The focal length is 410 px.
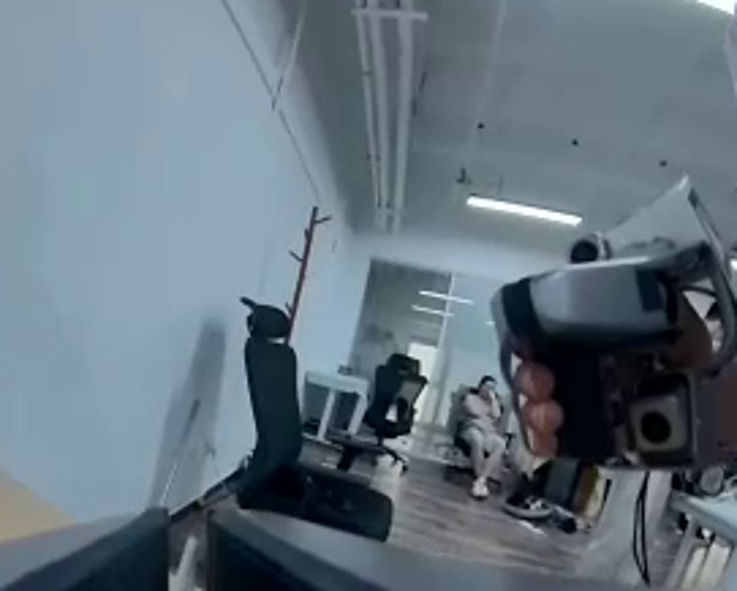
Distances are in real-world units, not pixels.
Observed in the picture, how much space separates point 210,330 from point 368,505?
3.164ft

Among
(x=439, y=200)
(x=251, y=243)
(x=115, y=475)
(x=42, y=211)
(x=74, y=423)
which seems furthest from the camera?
(x=439, y=200)

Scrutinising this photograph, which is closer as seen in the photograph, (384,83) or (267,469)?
(267,469)

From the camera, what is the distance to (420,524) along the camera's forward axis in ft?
10.075

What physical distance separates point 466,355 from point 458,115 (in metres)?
2.545

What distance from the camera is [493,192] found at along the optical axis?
4.887m

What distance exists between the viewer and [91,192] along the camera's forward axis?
2.642 feet

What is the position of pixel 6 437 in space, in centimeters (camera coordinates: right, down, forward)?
(-76.6, 33.1, 63.3)

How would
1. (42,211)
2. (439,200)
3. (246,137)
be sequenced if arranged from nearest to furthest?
(42,211), (246,137), (439,200)

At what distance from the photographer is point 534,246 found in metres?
5.012

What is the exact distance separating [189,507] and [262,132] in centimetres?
191.1

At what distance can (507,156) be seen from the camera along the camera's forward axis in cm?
469.6

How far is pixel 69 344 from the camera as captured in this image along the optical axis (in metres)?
0.810

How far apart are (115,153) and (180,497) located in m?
1.584

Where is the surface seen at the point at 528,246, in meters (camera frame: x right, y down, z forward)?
(1.846, -0.547, 5.014)

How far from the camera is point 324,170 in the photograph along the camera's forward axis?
3170 millimetres

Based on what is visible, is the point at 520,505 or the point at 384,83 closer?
the point at 384,83

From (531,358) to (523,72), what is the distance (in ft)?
13.800

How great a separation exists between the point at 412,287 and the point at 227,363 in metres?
3.374

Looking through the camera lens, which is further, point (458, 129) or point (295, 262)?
point (458, 129)

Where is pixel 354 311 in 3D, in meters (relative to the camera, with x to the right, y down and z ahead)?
(-0.152, 0.190, 4.968)

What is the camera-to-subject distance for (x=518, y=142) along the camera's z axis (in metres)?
4.587

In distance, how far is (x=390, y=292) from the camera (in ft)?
16.657
